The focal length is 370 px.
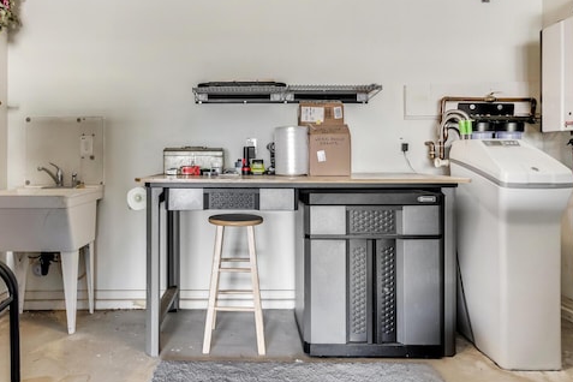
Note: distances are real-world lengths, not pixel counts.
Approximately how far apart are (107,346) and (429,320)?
188 centimetres

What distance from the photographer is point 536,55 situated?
2.72 m

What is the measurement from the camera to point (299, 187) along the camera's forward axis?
2094 millimetres

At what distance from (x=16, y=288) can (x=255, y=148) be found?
163 centimetres

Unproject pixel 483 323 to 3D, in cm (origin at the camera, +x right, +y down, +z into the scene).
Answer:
(112, 74, 209)

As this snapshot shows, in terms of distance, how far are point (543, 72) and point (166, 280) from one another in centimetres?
304

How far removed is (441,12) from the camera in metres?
2.72

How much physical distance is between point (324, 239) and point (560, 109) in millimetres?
1768

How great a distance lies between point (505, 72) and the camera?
2.74 m

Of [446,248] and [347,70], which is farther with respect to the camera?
[347,70]

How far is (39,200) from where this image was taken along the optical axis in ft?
7.47

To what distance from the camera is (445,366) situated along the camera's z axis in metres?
2.02

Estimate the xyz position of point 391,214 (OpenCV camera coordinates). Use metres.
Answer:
(0.58, 0.13, 2.03)

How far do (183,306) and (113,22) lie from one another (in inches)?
87.7

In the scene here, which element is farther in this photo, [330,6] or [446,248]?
[330,6]

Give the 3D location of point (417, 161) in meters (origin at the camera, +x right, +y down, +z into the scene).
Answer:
(1.02, -0.23, 2.81)

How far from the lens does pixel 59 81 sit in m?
2.80

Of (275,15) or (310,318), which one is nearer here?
(310,318)

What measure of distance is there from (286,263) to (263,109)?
120 cm

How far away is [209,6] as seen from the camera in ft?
8.97

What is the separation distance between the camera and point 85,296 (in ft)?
9.47
